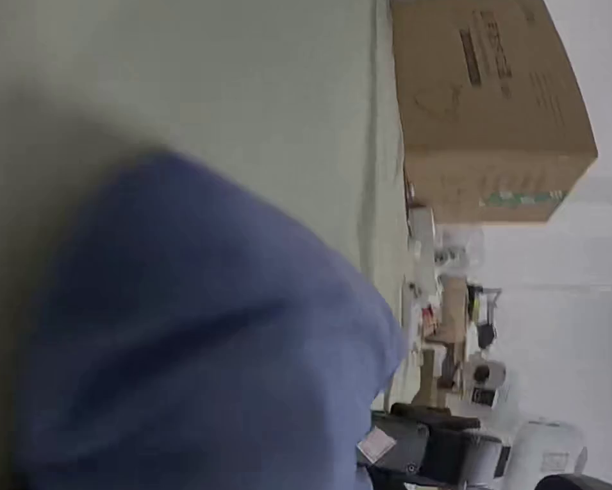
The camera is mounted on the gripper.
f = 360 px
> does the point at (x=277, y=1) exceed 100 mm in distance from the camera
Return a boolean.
True
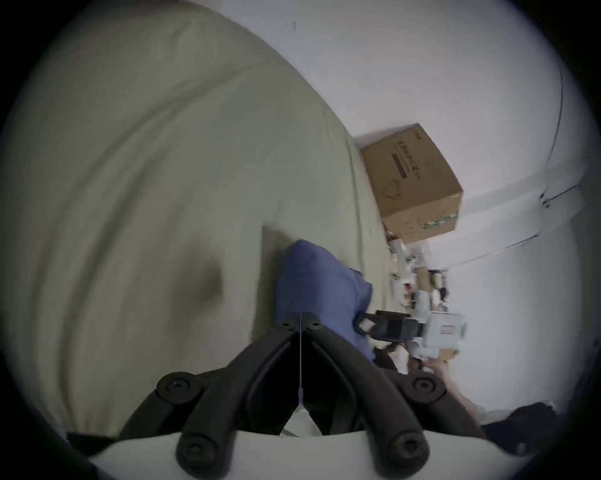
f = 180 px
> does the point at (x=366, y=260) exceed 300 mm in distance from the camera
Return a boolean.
True
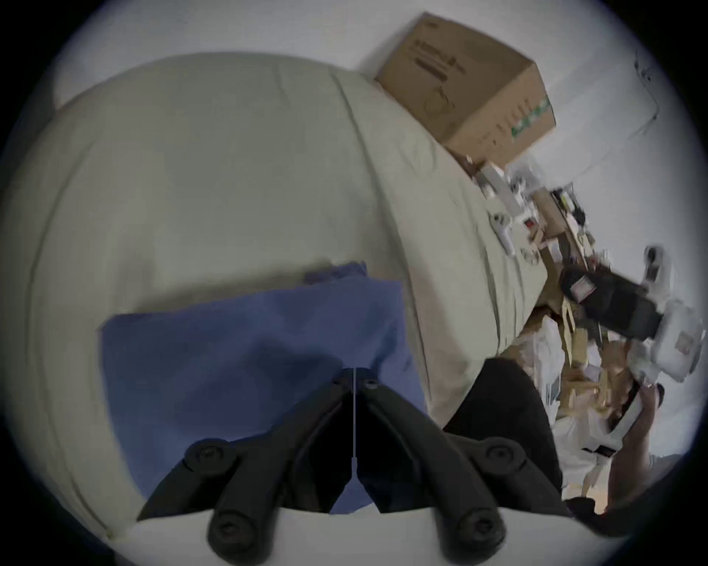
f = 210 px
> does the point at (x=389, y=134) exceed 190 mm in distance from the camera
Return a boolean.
True
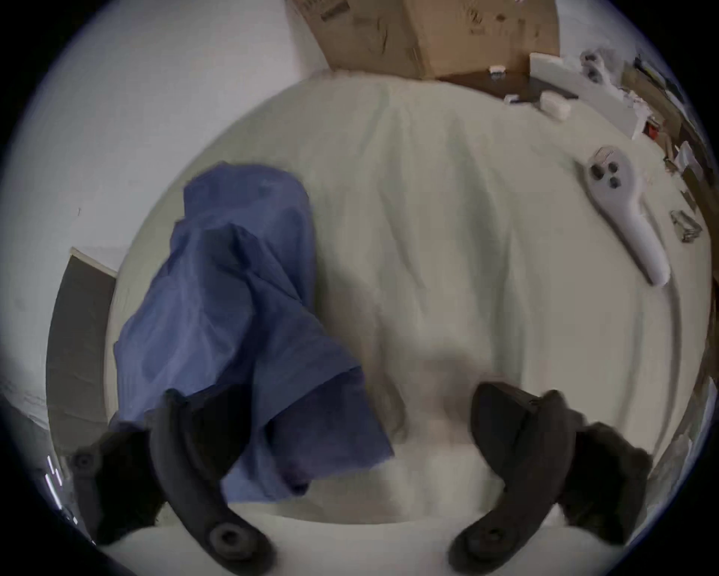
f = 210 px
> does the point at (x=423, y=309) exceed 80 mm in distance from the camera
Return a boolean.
True
